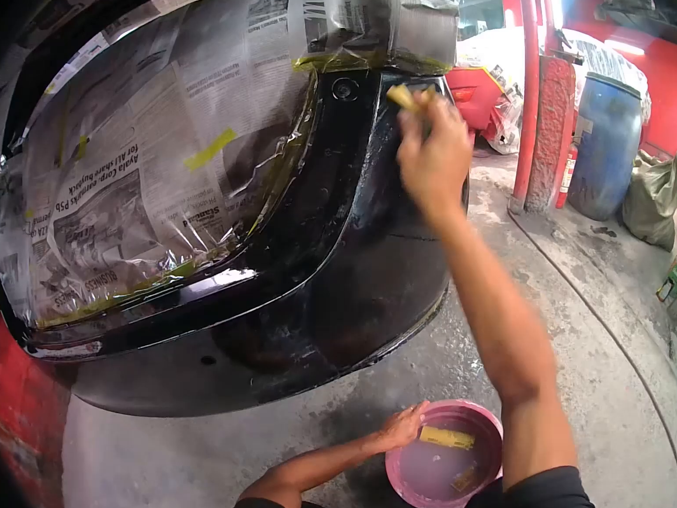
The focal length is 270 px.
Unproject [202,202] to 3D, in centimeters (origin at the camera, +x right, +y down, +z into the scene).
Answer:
(-17.3, -6.5, 30.3)

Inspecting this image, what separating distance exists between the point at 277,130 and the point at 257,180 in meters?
0.067

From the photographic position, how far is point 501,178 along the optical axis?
70.18 inches

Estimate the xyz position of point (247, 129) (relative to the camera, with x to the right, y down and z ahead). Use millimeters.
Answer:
(-113, -150, 287)

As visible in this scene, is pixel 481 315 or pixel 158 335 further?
pixel 158 335

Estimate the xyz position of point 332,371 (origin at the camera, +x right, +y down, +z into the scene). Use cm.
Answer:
(-1.4, 20.4, 43.7)

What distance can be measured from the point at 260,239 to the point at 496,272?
270 millimetres

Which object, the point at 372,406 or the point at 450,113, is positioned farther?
the point at 372,406

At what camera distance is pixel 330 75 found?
29.7cm

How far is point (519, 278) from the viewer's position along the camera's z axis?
1.078 m

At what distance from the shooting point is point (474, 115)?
1822mm

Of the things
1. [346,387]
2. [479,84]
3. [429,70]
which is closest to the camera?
[429,70]

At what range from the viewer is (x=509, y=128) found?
2046 millimetres

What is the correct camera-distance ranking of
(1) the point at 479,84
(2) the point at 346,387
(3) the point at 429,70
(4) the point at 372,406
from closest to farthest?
1. (3) the point at 429,70
2. (4) the point at 372,406
3. (2) the point at 346,387
4. (1) the point at 479,84

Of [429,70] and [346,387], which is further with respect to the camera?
[346,387]

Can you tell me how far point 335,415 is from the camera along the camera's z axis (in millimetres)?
742

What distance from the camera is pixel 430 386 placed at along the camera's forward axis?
0.761 metres

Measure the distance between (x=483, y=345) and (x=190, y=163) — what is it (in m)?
0.401

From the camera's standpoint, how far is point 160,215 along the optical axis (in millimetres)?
288

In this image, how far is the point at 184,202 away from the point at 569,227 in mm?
1857

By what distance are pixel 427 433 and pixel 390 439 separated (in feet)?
0.547

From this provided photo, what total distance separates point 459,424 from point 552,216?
4.927ft

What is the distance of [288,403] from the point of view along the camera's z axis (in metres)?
0.813
